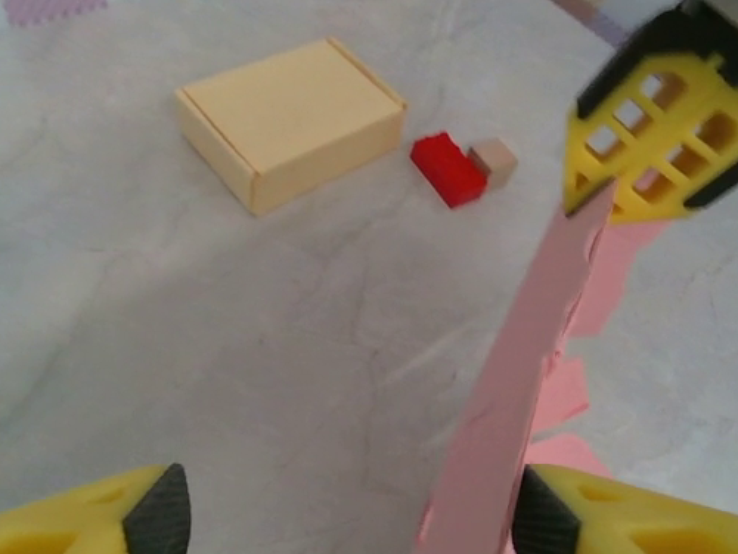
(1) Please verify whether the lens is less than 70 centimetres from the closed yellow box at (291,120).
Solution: Yes.
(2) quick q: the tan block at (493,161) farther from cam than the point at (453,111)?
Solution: No.
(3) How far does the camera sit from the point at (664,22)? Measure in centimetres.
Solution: Maybe 16.1 centimetres.
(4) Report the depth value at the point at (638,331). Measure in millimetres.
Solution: Roughly 442 millimetres from the viewpoint.
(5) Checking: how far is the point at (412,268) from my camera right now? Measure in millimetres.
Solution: Maybe 433 millimetres.
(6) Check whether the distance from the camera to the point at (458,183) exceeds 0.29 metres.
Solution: Yes.
